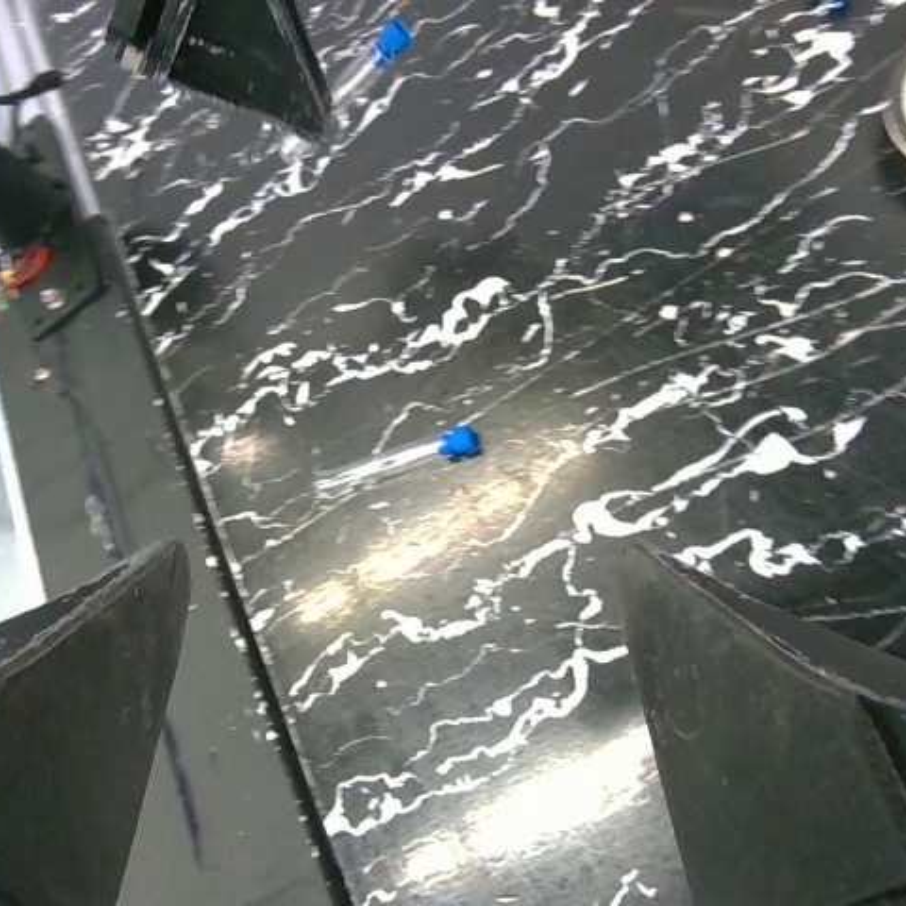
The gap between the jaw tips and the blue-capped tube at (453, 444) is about 207 mm.
